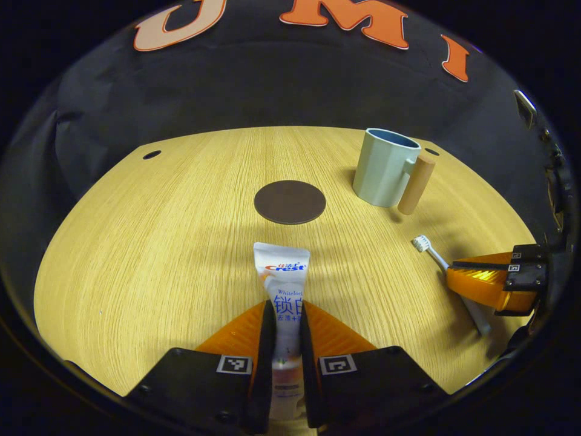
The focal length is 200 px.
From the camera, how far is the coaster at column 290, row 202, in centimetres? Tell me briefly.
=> About 23.2 cm.
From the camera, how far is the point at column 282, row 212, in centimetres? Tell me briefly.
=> About 21.9 cm.
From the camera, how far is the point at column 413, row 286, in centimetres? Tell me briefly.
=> About 15.2 cm.
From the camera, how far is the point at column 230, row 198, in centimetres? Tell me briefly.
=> About 23.8 cm.
